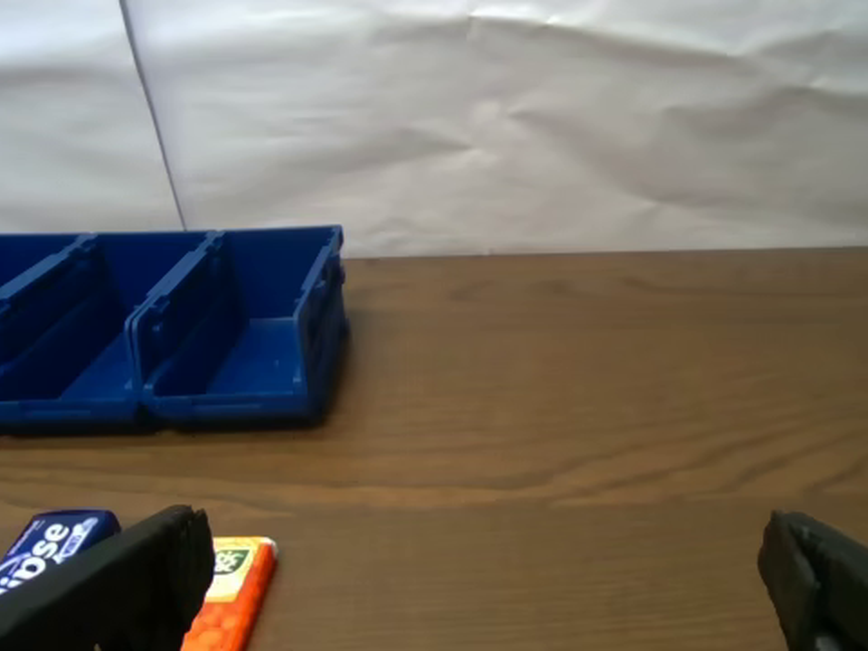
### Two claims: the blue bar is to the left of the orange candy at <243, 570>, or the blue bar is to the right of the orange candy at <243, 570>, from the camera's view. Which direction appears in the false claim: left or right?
right

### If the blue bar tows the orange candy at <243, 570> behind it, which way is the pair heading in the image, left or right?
left

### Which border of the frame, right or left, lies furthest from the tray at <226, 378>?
right

